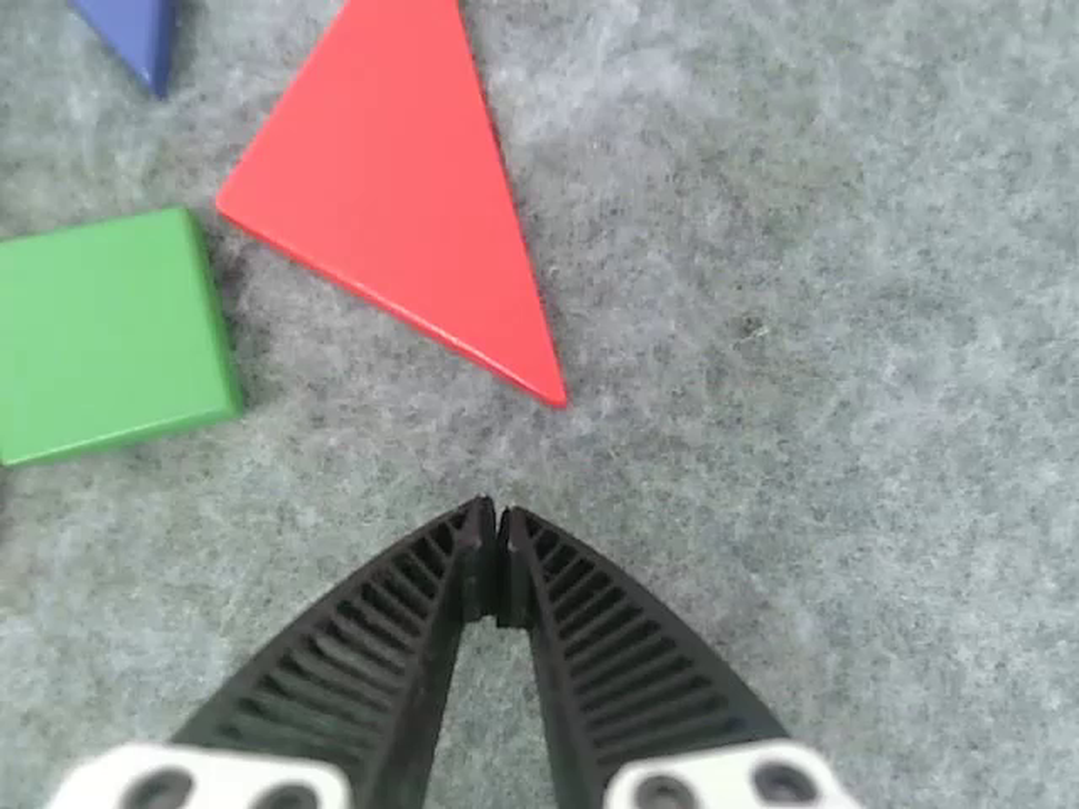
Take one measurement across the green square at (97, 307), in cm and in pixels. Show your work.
True size: about 3.5 cm
Endpoints: (82, 226), (124, 441)
Size in the image = sqrt((124 - 82)^2 + (441 - 226)^2) = 219 px
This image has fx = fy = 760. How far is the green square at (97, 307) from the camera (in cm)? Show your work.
Distance from the camera = focal length * true size / size in the image = 760 * 3.5 / 219 = 12.1 cm
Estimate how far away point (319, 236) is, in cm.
12.9
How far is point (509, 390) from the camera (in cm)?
13.6
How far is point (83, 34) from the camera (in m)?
0.13
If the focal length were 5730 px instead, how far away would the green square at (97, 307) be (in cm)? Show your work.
Distance from the camera = focal length * true size / size in the image = 5730 * 3.5 / 219 = 91.6 cm
